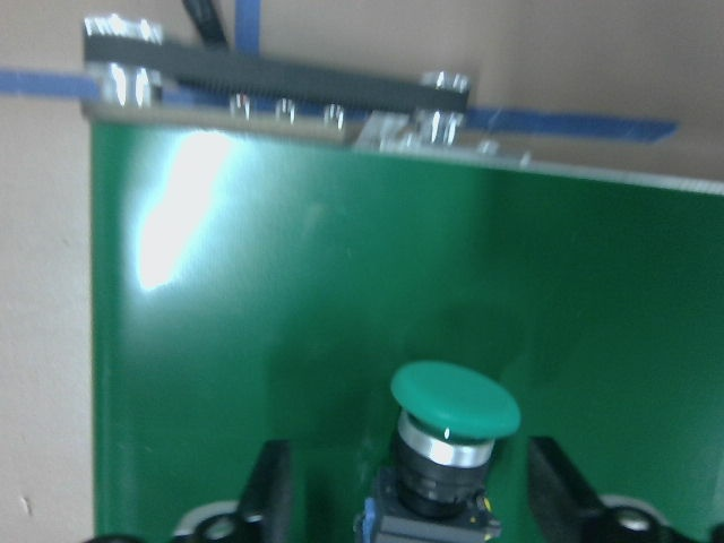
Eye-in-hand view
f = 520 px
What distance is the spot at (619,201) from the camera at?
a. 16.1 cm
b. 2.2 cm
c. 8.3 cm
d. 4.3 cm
a.
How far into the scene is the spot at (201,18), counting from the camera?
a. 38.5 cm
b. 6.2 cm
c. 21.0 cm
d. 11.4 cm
c.
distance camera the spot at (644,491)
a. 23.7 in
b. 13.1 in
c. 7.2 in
c.
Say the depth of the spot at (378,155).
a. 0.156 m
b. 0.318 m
a.
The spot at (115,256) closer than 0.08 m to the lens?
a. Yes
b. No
b.
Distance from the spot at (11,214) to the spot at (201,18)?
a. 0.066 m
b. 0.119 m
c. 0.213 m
b.
